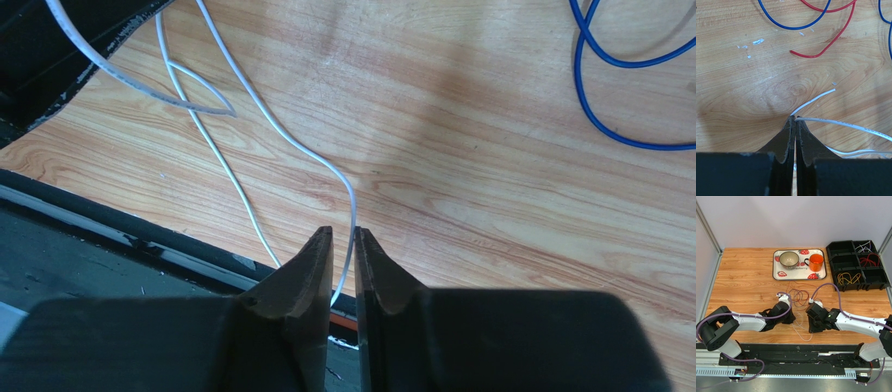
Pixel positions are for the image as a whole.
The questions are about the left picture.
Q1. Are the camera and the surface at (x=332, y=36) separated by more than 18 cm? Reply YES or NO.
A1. NO

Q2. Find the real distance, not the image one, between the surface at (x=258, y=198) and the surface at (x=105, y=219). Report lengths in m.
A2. About 0.128 m apart.

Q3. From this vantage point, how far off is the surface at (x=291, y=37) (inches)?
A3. Close to 5.4 in.

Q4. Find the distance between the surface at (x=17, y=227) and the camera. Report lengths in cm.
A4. I'd say 25.6 cm.

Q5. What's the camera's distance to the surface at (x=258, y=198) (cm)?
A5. Approximately 18.2 cm.

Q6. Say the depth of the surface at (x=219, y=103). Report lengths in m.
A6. 0.160 m or so.

